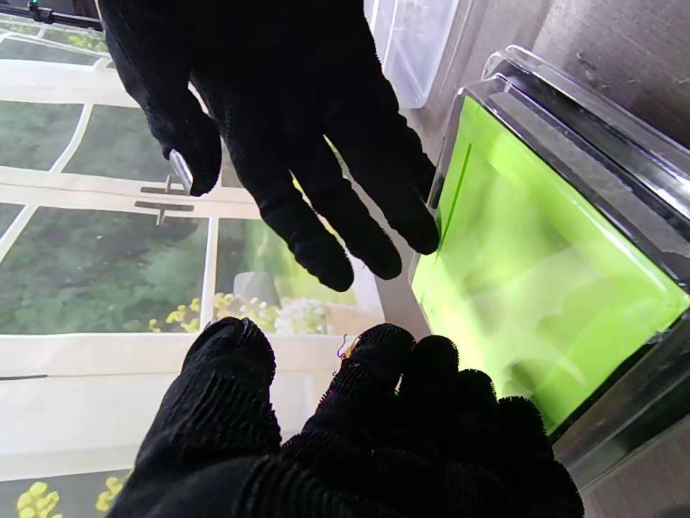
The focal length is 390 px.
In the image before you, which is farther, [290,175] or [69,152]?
[69,152]

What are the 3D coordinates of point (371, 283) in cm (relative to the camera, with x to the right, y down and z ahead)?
(3.7, 3.2, 51.9)

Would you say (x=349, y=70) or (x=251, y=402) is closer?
(x=251, y=402)

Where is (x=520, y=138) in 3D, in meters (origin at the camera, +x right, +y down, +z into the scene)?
(0.055, -0.038, 0.121)

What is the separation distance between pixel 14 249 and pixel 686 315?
1.803 ft

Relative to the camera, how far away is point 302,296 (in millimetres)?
478

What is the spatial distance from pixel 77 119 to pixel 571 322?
0.780 m

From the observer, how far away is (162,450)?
68mm

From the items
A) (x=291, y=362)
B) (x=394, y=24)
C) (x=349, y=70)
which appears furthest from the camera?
(x=291, y=362)

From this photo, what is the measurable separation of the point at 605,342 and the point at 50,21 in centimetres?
124.7

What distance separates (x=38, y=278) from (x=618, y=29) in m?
0.503

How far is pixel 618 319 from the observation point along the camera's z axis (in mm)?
99

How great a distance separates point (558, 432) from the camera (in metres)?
0.119

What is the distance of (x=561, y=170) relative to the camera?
112mm

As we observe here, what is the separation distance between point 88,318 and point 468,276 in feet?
1.237

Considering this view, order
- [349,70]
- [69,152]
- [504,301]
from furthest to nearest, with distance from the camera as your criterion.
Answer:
1. [69,152]
2. [349,70]
3. [504,301]

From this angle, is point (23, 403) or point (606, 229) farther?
point (23, 403)

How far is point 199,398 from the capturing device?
3.02 inches

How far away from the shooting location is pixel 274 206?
193mm

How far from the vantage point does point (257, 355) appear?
0.094 meters

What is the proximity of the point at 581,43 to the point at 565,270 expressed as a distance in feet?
0.418

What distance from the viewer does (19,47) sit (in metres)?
0.808

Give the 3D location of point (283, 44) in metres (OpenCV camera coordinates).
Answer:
(-0.026, -0.093, 0.178)
